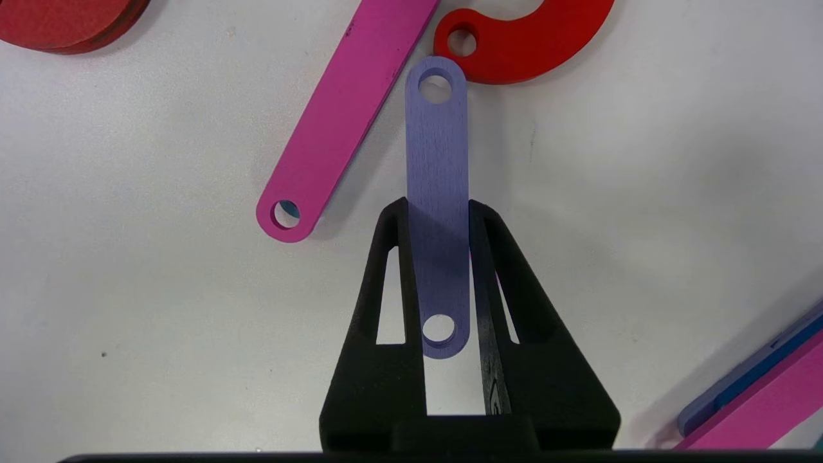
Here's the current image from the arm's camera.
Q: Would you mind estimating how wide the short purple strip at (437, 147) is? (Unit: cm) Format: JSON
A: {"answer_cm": 1.7}
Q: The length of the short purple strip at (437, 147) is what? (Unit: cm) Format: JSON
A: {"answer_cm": 8.8}
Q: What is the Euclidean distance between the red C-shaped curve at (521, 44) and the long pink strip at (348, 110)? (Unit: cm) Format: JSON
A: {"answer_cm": 5.8}
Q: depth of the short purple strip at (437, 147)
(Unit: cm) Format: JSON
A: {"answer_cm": 11.6}
